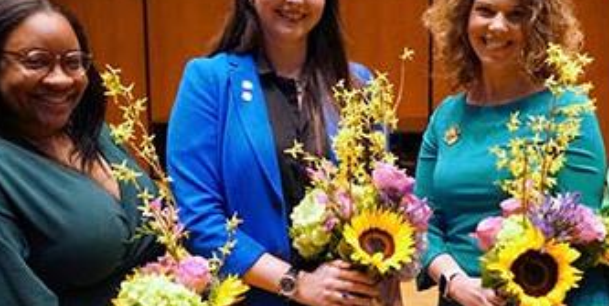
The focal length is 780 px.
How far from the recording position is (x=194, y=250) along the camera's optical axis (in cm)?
146

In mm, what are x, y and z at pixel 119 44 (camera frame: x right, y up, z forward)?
(-2016, 1189, 9113)

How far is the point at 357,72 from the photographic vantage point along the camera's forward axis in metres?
1.67

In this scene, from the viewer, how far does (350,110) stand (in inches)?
52.2

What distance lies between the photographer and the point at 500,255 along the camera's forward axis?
1264mm

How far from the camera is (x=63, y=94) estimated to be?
53.2 inches

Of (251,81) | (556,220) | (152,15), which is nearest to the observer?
(556,220)

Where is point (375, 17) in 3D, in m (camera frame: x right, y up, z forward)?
(0.80, 1.50, 8.70)

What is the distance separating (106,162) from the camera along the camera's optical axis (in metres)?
1.47

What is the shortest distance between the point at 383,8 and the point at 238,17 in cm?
728

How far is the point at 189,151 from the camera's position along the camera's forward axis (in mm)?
1480

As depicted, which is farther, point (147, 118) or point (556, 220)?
point (147, 118)

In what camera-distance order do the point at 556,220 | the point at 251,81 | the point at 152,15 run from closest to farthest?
the point at 556,220 < the point at 251,81 < the point at 152,15

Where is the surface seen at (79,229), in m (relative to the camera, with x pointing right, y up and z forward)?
(-0.36, -0.13, 1.32)

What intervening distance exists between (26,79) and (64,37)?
0.31ft

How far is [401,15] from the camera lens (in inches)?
340

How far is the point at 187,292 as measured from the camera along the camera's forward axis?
126cm

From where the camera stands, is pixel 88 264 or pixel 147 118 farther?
pixel 147 118

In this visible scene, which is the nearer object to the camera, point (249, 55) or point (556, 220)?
point (556, 220)

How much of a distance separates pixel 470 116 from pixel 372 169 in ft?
1.04

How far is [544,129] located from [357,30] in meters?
7.55

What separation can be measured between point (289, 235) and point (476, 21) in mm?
563

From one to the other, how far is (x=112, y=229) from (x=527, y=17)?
0.86 metres
